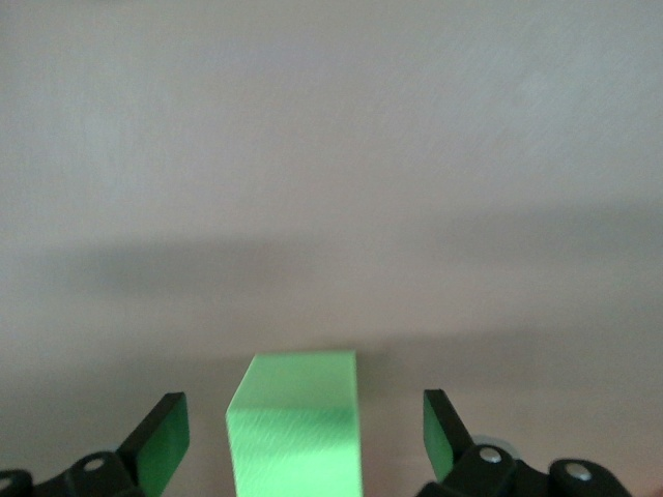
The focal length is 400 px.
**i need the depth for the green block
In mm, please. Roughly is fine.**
Its depth is about 169 millimetres.

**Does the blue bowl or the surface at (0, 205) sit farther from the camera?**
I can't tell, because I don't see any blue bowl.

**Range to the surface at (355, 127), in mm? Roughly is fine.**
Roughly 211 millimetres.

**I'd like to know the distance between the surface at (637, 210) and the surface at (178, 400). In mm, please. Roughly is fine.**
Estimated: 241 millimetres.

